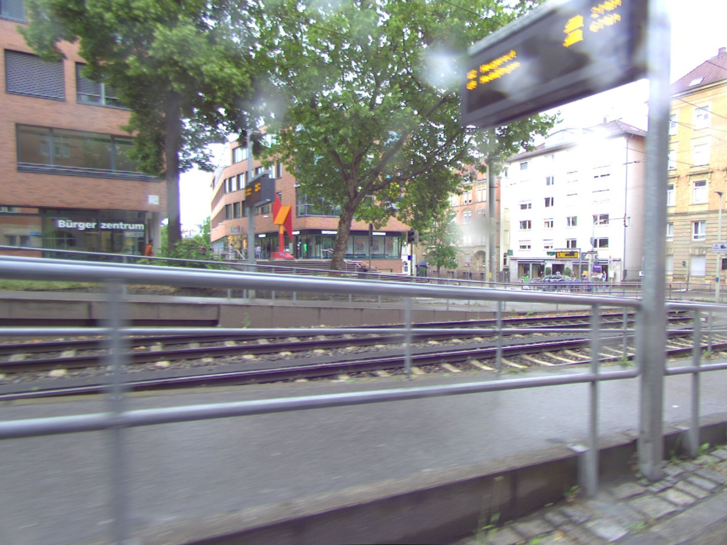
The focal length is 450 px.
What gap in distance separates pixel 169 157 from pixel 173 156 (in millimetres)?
115

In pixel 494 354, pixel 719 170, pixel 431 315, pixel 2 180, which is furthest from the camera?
pixel 719 170

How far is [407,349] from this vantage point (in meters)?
8.30

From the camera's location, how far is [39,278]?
14452 millimetres

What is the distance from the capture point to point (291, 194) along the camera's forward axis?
4475 cm

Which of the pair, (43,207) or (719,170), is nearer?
(43,207)

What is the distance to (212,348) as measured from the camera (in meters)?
7.68

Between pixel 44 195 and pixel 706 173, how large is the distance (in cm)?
5338

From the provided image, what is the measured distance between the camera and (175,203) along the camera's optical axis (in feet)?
54.1

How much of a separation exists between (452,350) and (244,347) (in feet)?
12.0

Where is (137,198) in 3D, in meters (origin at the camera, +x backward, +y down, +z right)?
(-24.84, -3.81, -11.99)

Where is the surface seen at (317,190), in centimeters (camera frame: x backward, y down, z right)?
(-2168, -378, -216)

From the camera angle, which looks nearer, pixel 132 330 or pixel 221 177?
pixel 132 330

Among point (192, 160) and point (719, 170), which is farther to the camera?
point (719, 170)

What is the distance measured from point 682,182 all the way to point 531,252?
69.3 ft

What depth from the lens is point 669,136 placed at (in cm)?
260

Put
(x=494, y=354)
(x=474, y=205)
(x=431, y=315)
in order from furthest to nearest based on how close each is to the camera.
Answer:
1. (x=474, y=205)
2. (x=431, y=315)
3. (x=494, y=354)

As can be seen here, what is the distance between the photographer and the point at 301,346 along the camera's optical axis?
312 inches

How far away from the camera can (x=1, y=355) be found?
652 cm

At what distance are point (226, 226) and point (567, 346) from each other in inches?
2164

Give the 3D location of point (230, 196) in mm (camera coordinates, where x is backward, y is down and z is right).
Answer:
(-57750, -9192, -16636)

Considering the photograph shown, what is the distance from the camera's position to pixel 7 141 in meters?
22.3

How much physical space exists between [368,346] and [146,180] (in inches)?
834
